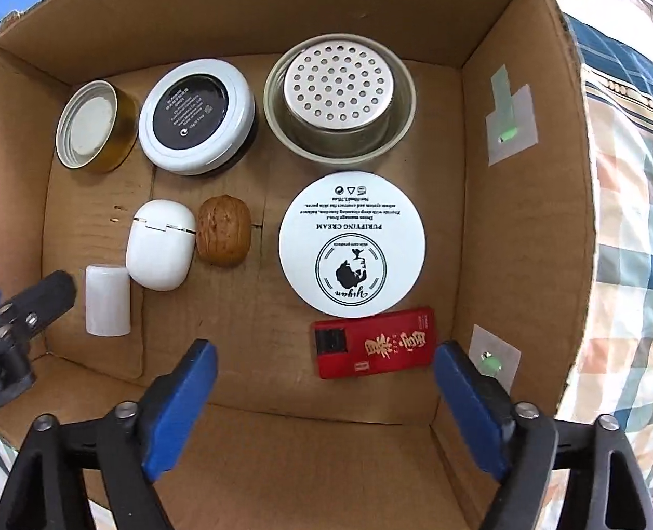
Measured from the camera, the farther of the cardboard box at (524, 195) and the red packet at (374, 343) is the red packet.
Measured from the camera, the farther of point (360, 246) and point (536, 391) is point (360, 246).
Measured from the camera, the farther of point (261, 201) and point (534, 124) is point (261, 201).
Measured from the camera, the farther of point (296, 380) and point (357, 9) is point (296, 380).
Point (208, 444) has a depth from the camera of 14.9 cm.
The Euclidean distance from point (261, 201) to the cardboard box at (524, 195) measures 14.2 cm.
